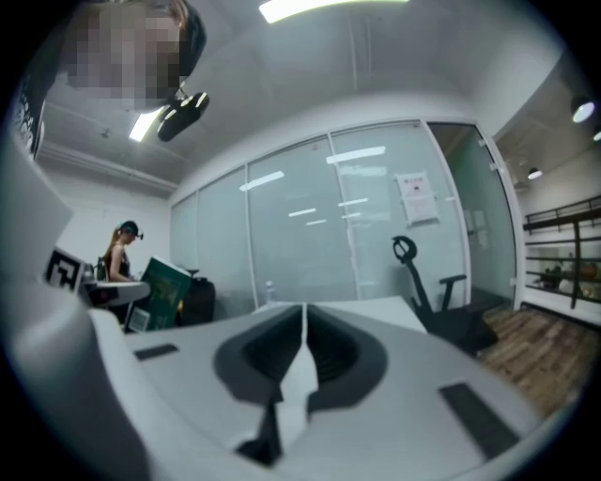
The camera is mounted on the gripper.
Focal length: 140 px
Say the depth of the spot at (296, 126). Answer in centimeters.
roughly 151 centimeters

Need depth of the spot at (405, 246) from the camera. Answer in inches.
roughly 38 inches

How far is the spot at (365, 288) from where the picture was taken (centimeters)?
roughly 113 centimeters

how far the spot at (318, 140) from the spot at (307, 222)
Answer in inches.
roughly 37 inches

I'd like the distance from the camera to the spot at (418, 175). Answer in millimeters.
roughly 1034 millimeters

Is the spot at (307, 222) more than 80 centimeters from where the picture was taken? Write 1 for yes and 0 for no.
1

